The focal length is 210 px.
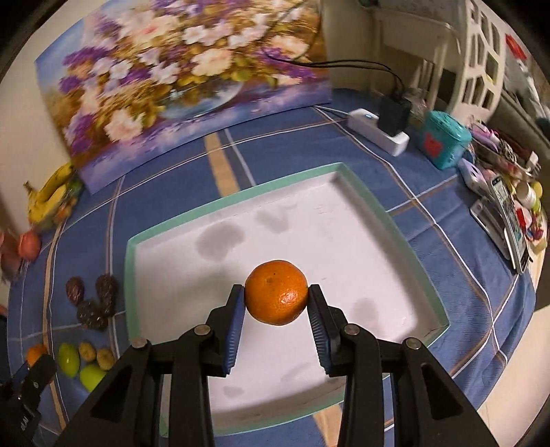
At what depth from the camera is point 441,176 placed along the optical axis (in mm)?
264

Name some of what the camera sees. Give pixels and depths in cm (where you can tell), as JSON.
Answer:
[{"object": "bench", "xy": [457, 261]}, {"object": "orange", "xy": [277, 297], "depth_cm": 10.5}, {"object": "white tray", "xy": [375, 206], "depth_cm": 21.7}]

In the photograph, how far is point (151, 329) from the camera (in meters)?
0.188

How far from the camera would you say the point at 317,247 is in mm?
223

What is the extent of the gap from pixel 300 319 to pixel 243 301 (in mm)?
96

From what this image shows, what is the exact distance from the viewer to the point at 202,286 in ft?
0.693

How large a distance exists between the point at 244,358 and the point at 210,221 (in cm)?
16.0

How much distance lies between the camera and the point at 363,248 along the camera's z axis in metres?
0.217

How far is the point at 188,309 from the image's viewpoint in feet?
0.651

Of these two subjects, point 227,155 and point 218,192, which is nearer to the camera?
point 218,192

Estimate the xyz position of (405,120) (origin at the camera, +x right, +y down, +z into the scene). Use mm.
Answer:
(214, -188, 256)

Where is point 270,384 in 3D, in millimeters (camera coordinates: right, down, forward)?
(-3, 133, 156)

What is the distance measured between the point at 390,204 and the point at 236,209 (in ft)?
0.648

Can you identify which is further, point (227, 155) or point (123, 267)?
point (227, 155)

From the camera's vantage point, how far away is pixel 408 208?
0.782ft

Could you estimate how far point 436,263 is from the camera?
0.643 feet

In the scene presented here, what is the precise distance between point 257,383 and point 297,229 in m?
0.166

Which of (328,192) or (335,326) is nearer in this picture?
(335,326)
